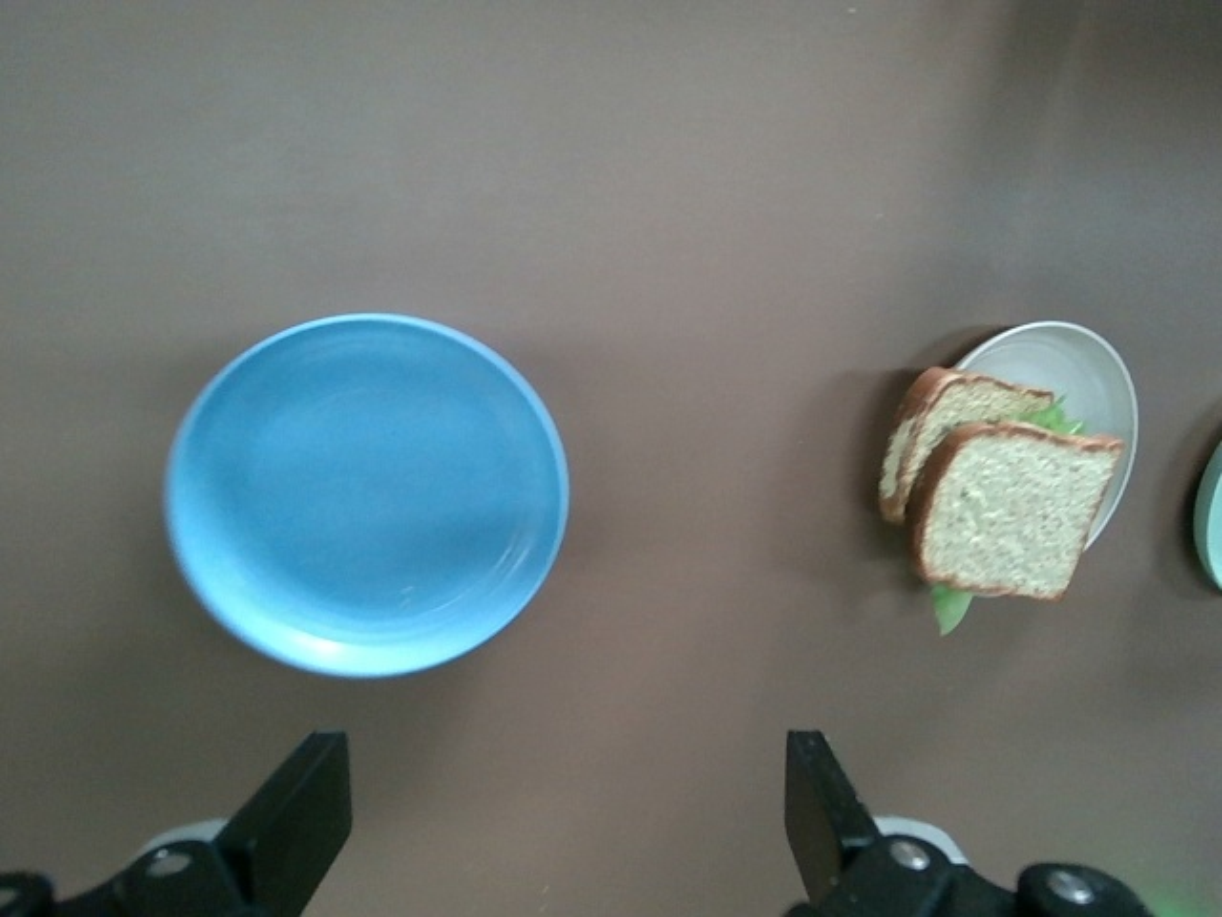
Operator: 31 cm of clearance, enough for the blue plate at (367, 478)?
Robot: Yep.
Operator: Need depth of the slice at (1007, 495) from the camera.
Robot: Roughly 45.0 cm from the viewpoint.
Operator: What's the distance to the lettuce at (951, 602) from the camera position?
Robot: The camera is 50.4 cm from the lettuce at (951, 602).
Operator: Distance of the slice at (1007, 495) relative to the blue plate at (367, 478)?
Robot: The distance is about 37.8 cm.
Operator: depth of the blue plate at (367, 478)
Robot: About 40.2 cm.
